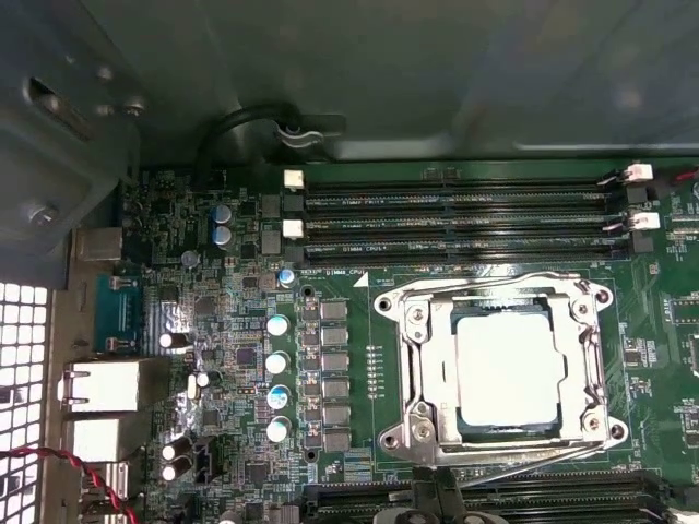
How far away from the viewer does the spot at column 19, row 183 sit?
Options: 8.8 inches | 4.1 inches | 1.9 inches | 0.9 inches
4.1 inches
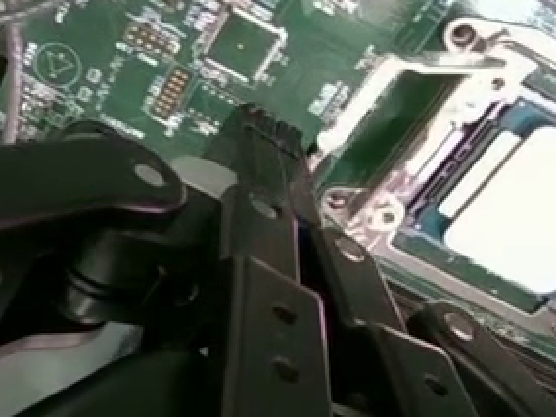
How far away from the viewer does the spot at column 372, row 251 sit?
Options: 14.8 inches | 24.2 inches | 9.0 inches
9.0 inches
